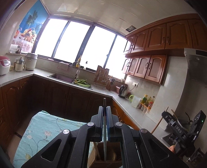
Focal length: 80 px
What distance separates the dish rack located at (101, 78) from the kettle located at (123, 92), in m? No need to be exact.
0.56 m.
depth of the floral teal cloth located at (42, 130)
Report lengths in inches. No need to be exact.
11 in.
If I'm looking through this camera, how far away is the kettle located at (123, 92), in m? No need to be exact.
1.52 m.
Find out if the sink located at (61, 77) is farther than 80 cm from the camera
Yes.
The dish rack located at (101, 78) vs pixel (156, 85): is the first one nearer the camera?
No.
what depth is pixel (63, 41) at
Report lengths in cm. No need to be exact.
148 cm.
